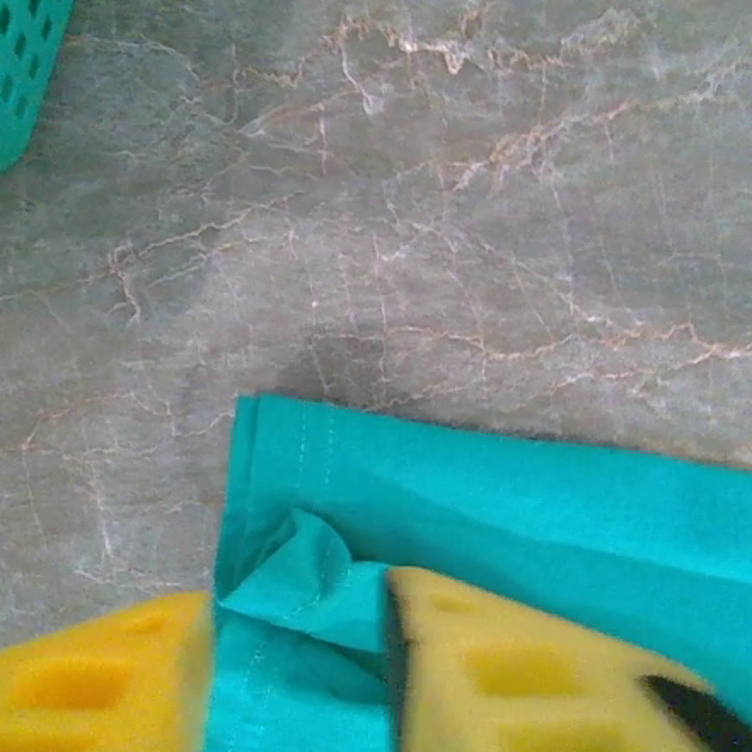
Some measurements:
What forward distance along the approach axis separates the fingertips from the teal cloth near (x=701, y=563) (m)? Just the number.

0.060

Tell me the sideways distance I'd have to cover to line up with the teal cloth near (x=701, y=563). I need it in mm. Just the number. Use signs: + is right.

102

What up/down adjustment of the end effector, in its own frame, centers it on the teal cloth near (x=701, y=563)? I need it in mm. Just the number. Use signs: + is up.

-48

